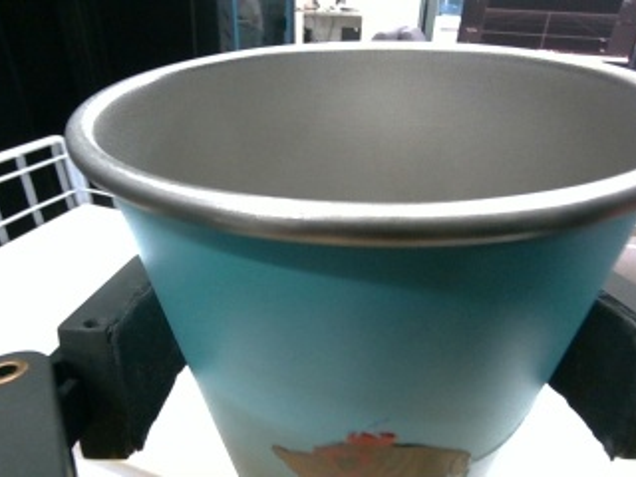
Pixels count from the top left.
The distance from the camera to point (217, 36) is 1281mm.
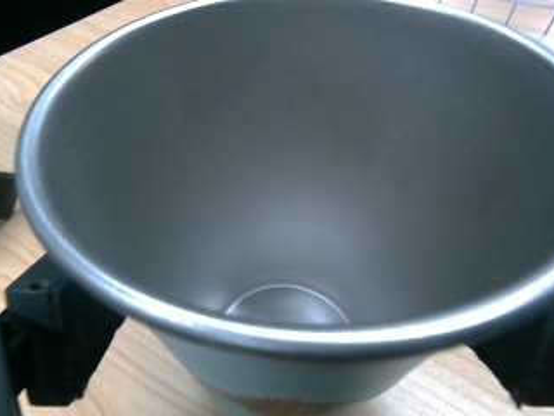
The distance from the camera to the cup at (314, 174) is 110mm.
